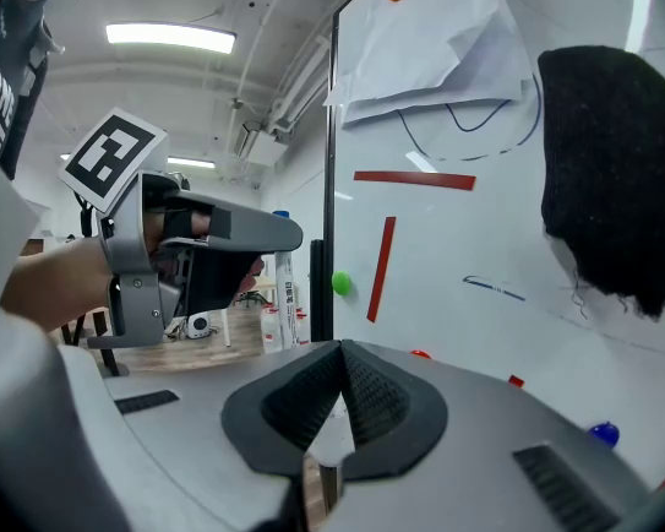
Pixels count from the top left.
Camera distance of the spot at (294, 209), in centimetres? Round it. Around 280cm.
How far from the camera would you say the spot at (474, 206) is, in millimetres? Approximately 102mm.
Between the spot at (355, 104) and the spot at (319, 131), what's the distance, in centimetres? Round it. Best guess: 259cm.
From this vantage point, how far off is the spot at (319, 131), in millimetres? 2160mm from the camera.
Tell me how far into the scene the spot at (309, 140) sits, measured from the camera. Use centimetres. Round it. It's 238cm away.
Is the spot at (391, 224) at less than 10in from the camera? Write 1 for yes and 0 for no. 1
